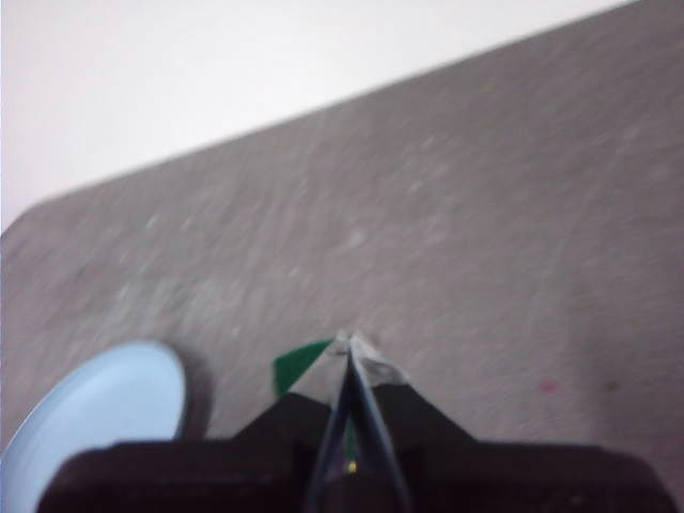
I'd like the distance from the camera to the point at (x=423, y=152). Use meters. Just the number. 0.562
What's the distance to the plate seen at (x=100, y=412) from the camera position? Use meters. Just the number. 0.461
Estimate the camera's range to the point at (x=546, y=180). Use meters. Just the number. 0.448
